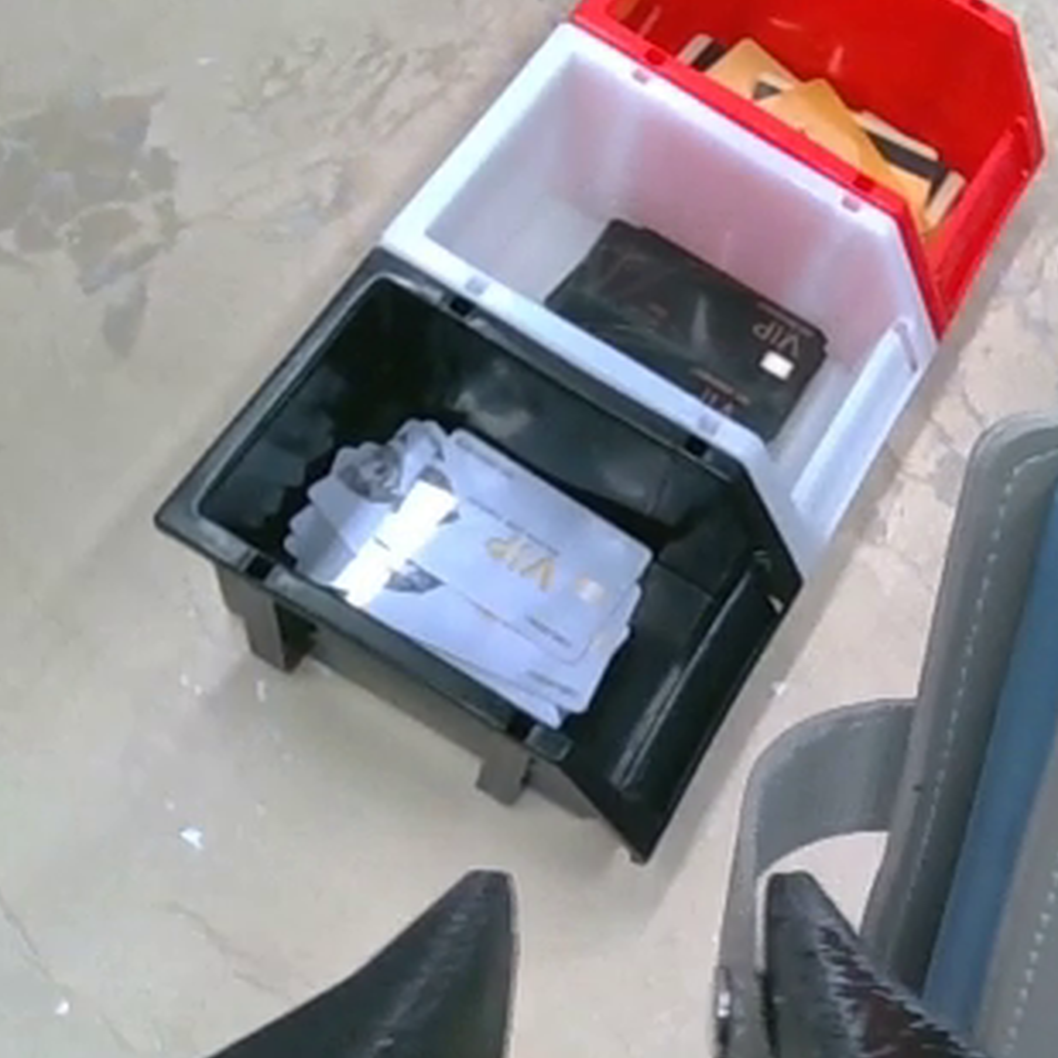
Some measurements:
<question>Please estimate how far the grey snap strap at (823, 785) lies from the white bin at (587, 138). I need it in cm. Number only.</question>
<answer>41.9</answer>
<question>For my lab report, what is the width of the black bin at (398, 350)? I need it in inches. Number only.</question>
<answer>4.8</answer>
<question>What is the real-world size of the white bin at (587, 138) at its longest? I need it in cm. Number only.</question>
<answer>18.2</answer>
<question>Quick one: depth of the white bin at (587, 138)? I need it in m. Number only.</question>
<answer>0.507</answer>
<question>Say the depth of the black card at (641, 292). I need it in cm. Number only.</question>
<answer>52.1</answer>
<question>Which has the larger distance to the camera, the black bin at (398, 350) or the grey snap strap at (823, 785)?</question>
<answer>black bin</answer>
